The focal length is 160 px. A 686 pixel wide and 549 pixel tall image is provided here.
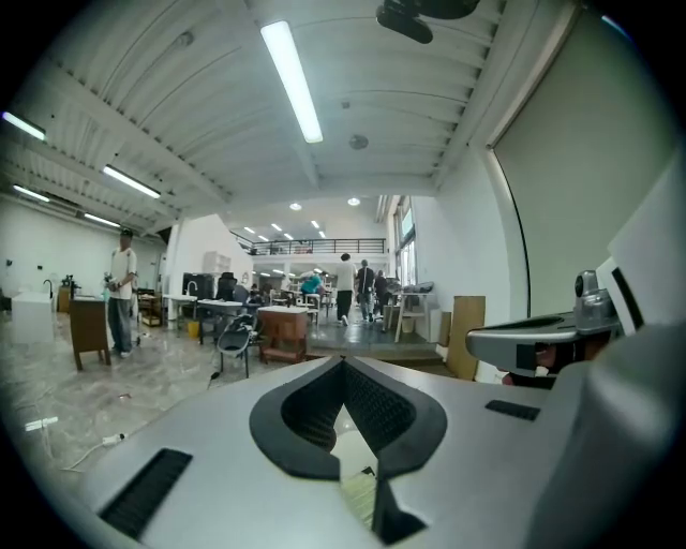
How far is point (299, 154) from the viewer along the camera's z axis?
5.594 feet

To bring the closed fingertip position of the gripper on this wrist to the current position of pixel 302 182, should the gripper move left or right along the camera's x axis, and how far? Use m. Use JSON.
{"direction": "left", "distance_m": 0.670}

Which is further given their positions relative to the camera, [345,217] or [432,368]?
[345,217]

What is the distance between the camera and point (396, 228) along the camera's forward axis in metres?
5.950

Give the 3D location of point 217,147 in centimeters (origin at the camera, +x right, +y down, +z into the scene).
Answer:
(-170.9, -176.1, 154.4)

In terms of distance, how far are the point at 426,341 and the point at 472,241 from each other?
1611 mm

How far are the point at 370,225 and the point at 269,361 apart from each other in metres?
5.599

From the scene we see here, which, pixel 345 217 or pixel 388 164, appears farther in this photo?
pixel 345 217

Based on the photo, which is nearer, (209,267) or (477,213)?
(477,213)

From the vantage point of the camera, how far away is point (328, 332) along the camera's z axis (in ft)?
9.603

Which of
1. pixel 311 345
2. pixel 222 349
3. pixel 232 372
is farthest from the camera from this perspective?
pixel 311 345

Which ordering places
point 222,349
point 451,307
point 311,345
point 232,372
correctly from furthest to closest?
point 311,345 → point 451,307 → point 232,372 → point 222,349

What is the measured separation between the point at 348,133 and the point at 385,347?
9.422 ft

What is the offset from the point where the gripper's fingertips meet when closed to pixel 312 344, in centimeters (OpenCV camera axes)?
(-44.8, 100.4, 222.0)

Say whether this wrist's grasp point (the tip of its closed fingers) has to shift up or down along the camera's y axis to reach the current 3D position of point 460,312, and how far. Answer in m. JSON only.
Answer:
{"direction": "down", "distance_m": 0.413}

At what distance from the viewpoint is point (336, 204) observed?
244.02 inches

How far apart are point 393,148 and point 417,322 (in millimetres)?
2882

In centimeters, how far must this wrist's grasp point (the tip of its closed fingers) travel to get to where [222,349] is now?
177.0

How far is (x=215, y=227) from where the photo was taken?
439.9 centimetres

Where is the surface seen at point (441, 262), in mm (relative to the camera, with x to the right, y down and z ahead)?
(1596, -210, 2359)

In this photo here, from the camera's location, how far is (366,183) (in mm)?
2378

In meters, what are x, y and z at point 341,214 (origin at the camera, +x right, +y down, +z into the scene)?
(-0.005, -2.411, 6.245)

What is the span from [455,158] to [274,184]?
2849 mm

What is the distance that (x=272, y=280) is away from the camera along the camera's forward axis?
6.189m

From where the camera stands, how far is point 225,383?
132.4 cm

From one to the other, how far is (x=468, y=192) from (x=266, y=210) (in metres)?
6.345

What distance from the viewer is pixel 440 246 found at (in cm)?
238.5
